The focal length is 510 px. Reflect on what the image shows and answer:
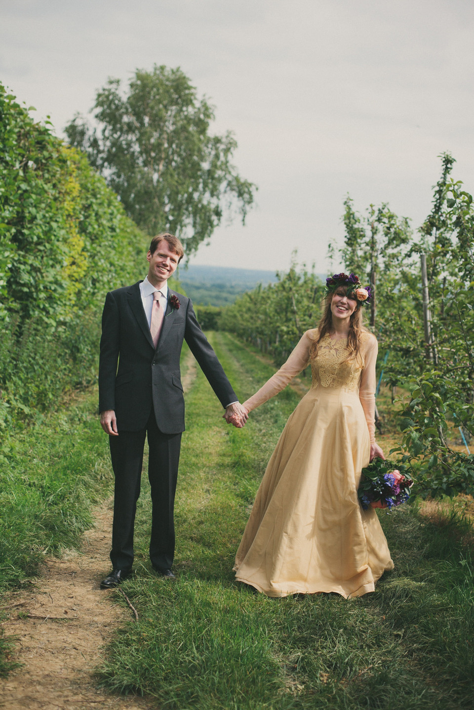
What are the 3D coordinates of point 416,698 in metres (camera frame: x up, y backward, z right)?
(-1.50, -2.21, 0.79)

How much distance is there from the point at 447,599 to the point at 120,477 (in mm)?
2062

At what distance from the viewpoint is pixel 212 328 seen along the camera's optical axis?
4806cm

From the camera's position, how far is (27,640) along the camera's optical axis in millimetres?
2574

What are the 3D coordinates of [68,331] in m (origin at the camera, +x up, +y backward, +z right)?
(0.34, -7.27, -2.42)

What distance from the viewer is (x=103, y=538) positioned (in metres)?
3.88

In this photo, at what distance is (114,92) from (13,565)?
871 inches

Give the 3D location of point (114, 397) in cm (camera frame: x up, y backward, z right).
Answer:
(-26, -315, -76)

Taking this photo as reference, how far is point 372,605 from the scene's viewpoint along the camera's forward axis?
3.01 m

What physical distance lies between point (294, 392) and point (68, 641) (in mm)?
8188

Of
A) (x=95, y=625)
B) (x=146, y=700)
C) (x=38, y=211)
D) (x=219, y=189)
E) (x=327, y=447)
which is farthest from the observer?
(x=219, y=189)

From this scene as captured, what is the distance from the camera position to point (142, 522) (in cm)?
412

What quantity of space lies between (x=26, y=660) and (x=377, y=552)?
6.94 feet

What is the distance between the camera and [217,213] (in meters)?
22.4

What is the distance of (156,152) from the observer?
21094mm

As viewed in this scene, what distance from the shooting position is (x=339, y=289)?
11.4 ft

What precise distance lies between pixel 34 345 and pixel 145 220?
15985 mm

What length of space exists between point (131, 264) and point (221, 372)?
8.49 m

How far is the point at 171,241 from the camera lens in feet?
10.5

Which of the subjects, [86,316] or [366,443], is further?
[86,316]

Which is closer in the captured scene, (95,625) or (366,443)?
(95,625)

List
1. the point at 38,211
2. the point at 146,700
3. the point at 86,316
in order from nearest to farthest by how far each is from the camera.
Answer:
the point at 146,700
the point at 38,211
the point at 86,316

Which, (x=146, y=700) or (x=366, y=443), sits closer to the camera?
(x=146, y=700)
